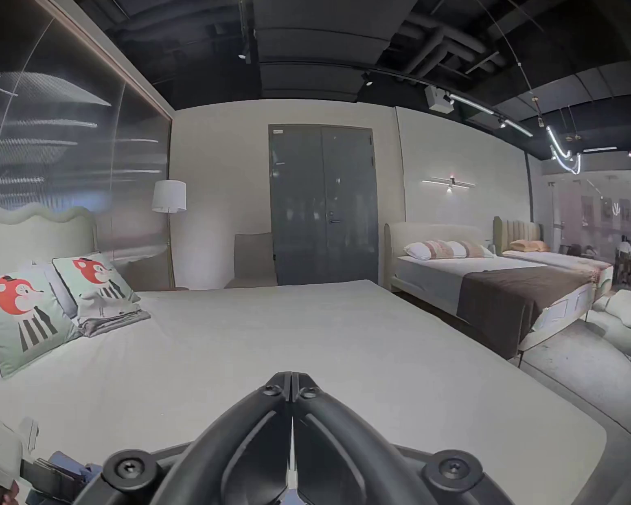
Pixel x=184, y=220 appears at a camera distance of 2709 mm.
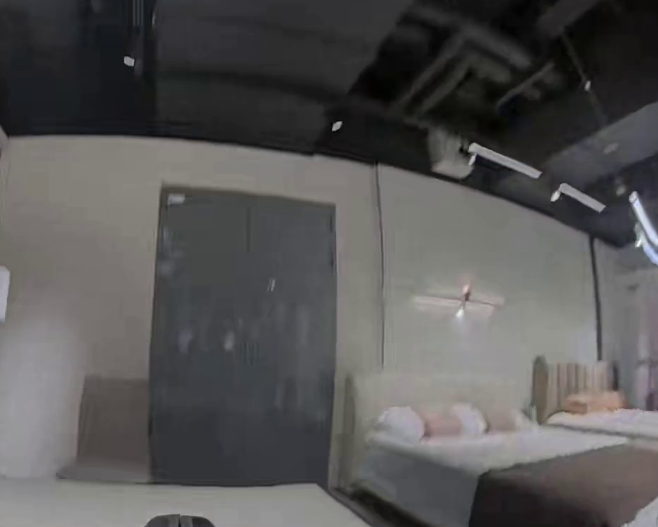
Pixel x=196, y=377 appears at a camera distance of 2707 mm.
